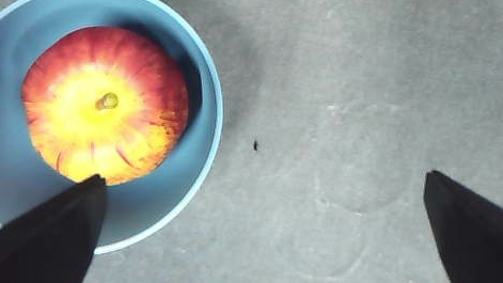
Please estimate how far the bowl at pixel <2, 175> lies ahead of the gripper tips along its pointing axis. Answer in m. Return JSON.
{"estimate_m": 0.087}
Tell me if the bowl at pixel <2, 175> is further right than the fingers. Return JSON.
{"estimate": false}
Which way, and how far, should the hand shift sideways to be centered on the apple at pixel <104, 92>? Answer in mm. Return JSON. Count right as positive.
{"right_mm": -70}
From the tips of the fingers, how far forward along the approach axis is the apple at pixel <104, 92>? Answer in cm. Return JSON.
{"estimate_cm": 8.6}
